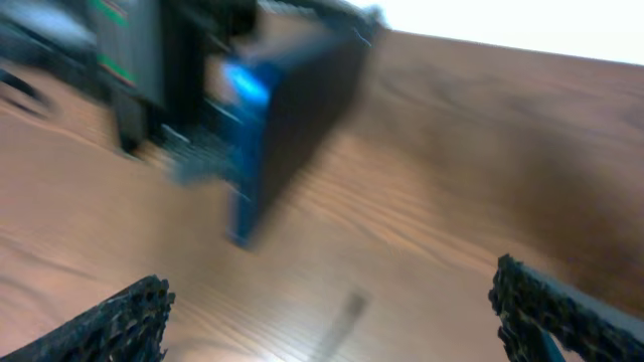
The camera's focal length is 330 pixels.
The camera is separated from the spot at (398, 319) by 38.0 cm.
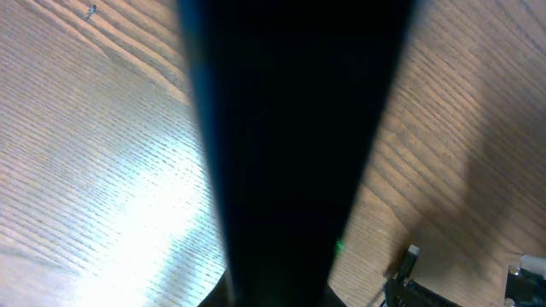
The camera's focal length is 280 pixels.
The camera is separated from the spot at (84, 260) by 24.1 cm.
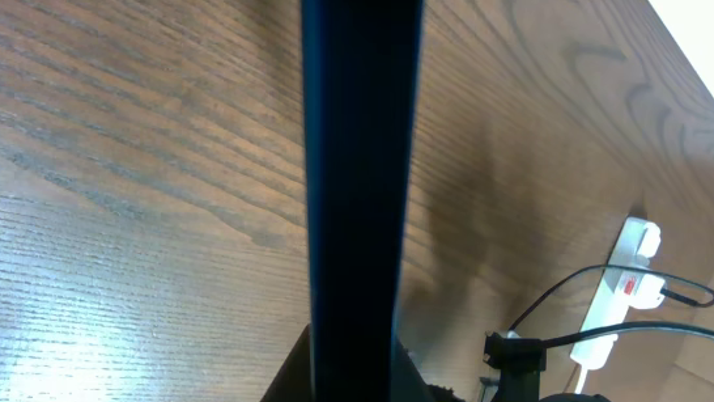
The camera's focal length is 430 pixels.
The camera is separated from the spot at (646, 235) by 53.2 cm.
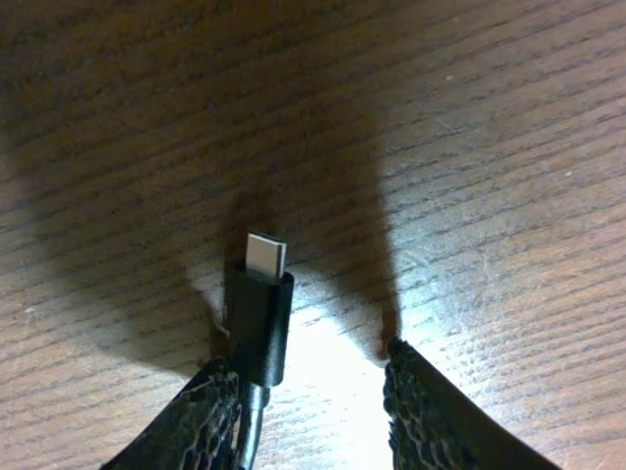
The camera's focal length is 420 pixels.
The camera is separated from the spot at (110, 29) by 5.9 cm.
